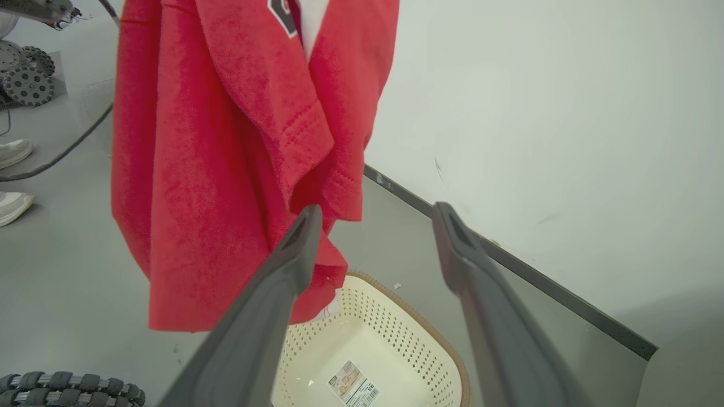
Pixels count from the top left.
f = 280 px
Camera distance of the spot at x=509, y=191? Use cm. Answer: Around 54.3 cm
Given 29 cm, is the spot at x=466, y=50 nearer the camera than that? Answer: No
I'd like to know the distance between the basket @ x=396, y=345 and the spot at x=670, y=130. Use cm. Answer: Around 48.3 cm
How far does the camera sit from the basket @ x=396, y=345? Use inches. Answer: Around 18.4 in
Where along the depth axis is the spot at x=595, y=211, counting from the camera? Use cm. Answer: Around 43.4 cm
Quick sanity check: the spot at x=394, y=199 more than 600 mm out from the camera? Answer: Yes
